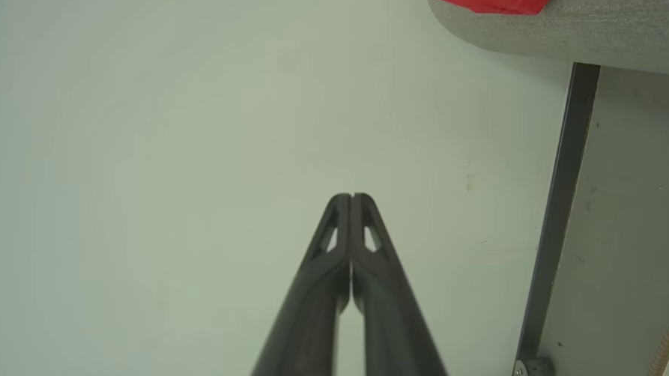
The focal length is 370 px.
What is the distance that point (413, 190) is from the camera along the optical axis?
0.62m

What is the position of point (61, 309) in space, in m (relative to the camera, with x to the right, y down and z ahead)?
(-0.473, 0.212, 0.663)

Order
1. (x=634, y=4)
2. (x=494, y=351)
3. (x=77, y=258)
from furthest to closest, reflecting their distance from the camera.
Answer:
(x=494, y=351) > (x=77, y=258) > (x=634, y=4)

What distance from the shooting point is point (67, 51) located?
0.50 meters

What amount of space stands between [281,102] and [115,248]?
1.200ft

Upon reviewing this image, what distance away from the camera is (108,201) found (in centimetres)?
59.3

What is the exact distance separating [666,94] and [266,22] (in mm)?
557

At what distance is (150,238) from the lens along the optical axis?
2.058 ft

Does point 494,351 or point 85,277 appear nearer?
point 85,277

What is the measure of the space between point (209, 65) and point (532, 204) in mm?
590

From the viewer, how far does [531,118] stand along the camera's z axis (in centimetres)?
58.0

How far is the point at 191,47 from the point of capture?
0.52m

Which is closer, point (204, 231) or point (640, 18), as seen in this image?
point (640, 18)

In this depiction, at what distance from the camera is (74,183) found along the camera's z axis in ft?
1.89

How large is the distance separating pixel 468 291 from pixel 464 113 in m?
0.38

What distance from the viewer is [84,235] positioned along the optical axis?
2.002ft

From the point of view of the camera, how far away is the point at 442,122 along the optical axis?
22.63 inches

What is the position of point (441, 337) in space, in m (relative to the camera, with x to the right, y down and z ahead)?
(0.235, 0.327, 0.776)

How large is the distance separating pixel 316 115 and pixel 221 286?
0.36 meters

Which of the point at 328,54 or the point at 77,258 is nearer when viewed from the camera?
the point at 328,54

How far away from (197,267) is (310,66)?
394 mm

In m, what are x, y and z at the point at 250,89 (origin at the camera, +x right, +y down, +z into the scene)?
(-0.119, -0.142, 0.543)

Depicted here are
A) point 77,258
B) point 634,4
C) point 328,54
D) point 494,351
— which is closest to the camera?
point 634,4
